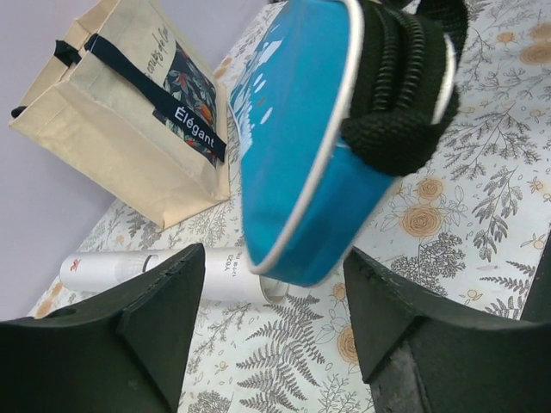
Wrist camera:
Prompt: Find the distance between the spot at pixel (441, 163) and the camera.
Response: Approximately 38.7 centimeters.

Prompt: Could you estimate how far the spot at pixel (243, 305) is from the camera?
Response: Approximately 41.4 centimeters.

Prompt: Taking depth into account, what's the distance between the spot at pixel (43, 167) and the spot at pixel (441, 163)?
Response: Approximately 65.4 centimeters.

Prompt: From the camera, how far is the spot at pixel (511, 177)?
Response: Approximately 34.0 centimeters.

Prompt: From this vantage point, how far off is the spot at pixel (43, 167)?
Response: Approximately 60.5 centimeters.

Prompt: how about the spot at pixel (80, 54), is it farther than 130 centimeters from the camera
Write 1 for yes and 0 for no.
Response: 0

